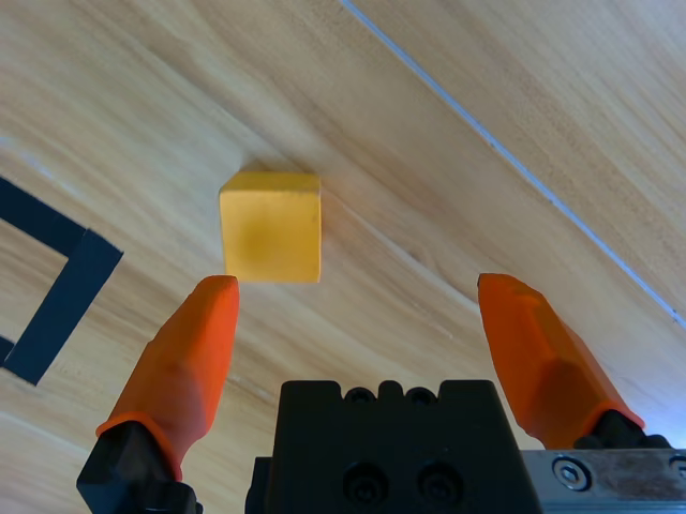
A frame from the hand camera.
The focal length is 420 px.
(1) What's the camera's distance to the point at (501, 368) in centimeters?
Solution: 12.8 cm.
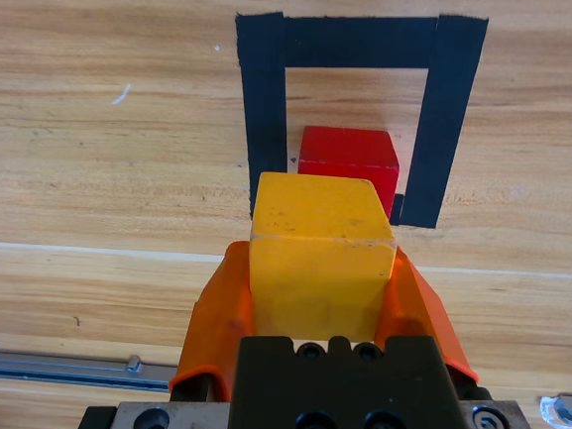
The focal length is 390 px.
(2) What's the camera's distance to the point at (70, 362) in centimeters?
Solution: 30.8 cm.
